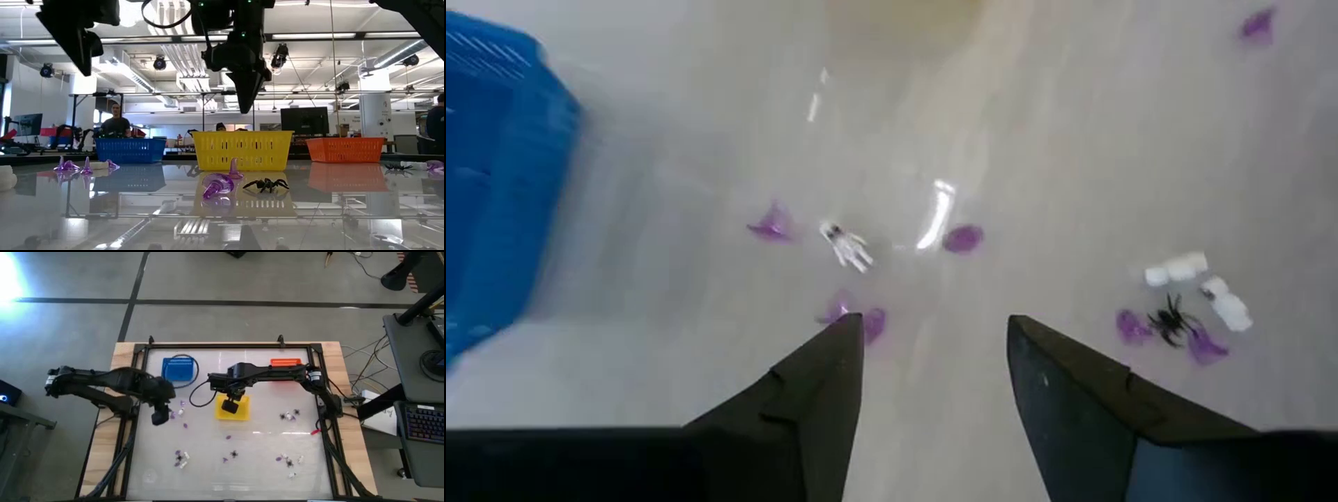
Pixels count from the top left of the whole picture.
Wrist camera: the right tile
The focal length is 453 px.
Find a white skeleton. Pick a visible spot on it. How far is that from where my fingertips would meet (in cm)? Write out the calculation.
Where the fingertips would meet: at (938, 334), depth ~ 11.0 cm
White skeleton: at (850, 250), depth ~ 26.3 cm
Forward = object depth - fingertip depth = 26.3 - 11.0 = 15.3 cm
Right of the fingertips ~ -3.6 cm
Down from the fingertips ~ -2.2 cm
Total distance = sqrt(forward**2 + right**2 + down**2) = sqrt(15.3**2 + (-3.6)**2 + (-2.2)**2) = 15.9 cm
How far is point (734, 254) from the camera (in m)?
0.257
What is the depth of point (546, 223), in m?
0.240
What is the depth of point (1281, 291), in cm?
29.4
